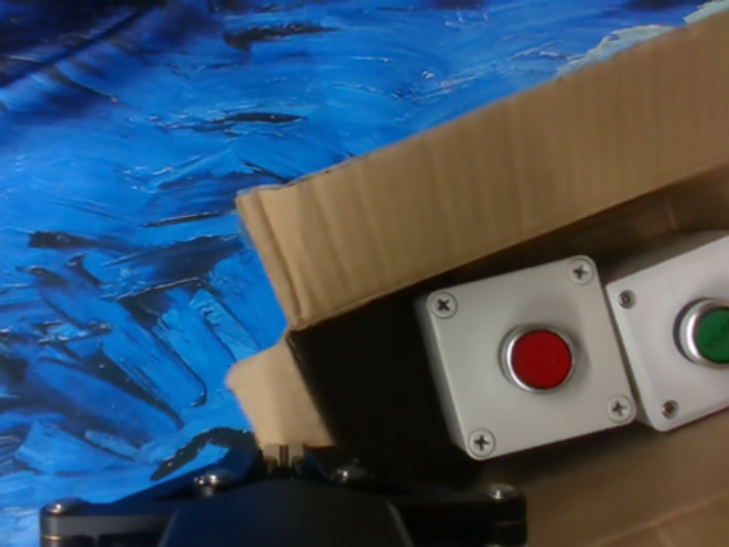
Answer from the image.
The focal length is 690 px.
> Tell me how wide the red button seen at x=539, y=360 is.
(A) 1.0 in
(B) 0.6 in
(A)
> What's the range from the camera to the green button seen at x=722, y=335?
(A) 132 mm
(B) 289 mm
(B)
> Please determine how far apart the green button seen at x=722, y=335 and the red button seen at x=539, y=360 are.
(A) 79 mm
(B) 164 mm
(A)
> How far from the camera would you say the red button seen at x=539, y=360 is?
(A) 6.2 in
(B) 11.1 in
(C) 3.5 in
(B)
